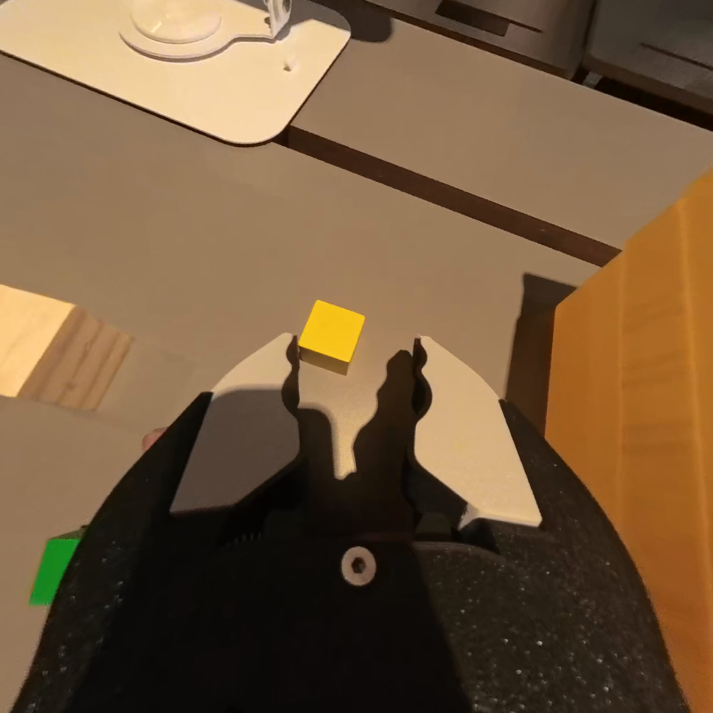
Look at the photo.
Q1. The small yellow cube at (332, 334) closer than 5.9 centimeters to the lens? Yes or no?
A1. no

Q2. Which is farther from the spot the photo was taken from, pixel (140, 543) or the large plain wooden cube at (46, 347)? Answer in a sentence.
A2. The large plain wooden cube at (46, 347) is further away.

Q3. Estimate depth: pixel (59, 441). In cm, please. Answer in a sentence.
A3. Its depth is about 13.7 centimeters.

